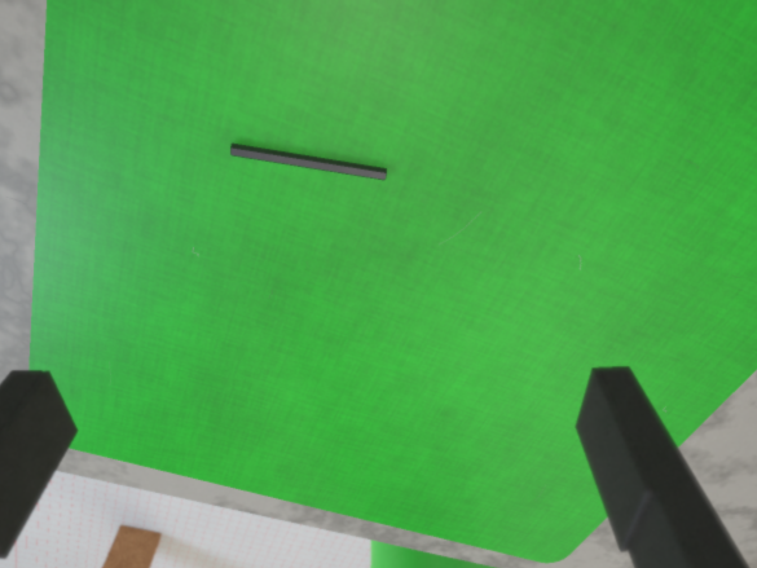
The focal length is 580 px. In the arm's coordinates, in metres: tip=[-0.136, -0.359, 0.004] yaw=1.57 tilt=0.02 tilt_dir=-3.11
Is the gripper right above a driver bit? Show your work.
Driver bit: at (308, 162)
Going straight down, the gripper lands at: (351, 182)
Offset right in the picture ~ -0.012 m
Offset up in the picture ~ 0.007 m
Picture right, in the arm's axes = (cos(yaw), sin(yaw)) = (cos(1.57), sin(1.57)) = (0.001, 1.000)
Picture up, in the arm's axes = (-sin(yaw), cos(yaw)) = (-1.000, 0.001)
Move = offset right * picture right + offset up * picture up = -0.012 * (0.001, 1.000) + 0.007 * (-1.000, 0.001) = (-0.007, -0.012) m
New position = tip + move = (-0.136, -0.359) + (-0.007, -0.012) = (-0.143, -0.371) m
Distance to move = sqrt((-0.007)**2 + (-0.012)**2) = 0.014 m
Lined up (within 0.02 m)? 0.014 < 0.02, so yes
